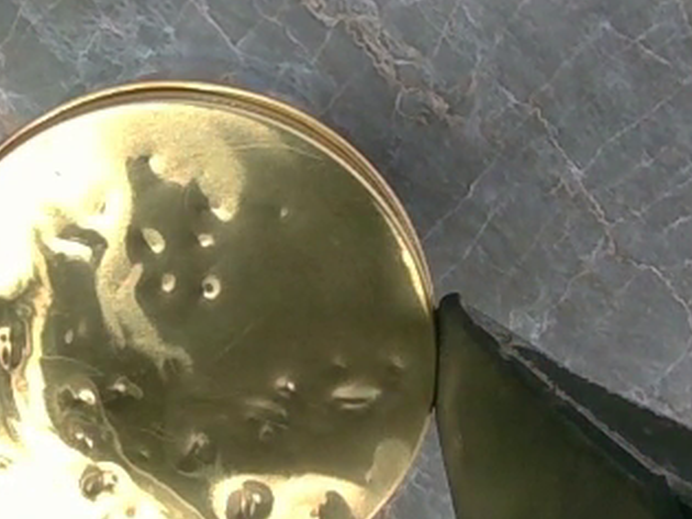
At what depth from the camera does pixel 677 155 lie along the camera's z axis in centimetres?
22.3

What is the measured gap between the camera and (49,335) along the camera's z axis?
139 millimetres

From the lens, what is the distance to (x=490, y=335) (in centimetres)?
13.3

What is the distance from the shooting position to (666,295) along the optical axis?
0.232 meters

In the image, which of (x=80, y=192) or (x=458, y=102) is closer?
(x=80, y=192)

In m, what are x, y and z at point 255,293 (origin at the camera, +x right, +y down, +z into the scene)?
(-0.014, 0.005, 0.142)

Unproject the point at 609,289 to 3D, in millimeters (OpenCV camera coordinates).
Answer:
(59, 6, 230)

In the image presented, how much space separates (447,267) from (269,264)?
0.291 feet

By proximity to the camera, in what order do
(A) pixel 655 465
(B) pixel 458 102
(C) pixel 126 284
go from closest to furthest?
(A) pixel 655 465
(C) pixel 126 284
(B) pixel 458 102

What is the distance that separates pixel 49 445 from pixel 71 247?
32mm

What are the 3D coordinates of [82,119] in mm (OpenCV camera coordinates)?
(-38, -20, 132)

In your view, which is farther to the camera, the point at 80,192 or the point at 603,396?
the point at 80,192

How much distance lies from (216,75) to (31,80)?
40mm

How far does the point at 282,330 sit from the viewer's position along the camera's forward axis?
14.4 centimetres

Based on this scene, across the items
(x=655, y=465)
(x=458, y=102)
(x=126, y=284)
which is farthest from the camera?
(x=458, y=102)

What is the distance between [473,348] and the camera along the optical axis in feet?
0.443

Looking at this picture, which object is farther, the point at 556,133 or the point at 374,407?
the point at 556,133

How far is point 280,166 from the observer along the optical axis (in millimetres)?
138

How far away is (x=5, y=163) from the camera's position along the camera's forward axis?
0.133 metres

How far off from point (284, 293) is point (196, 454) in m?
0.029

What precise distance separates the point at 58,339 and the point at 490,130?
11.4 centimetres

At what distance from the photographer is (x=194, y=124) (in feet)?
0.441

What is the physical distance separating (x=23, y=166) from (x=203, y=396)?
44 mm
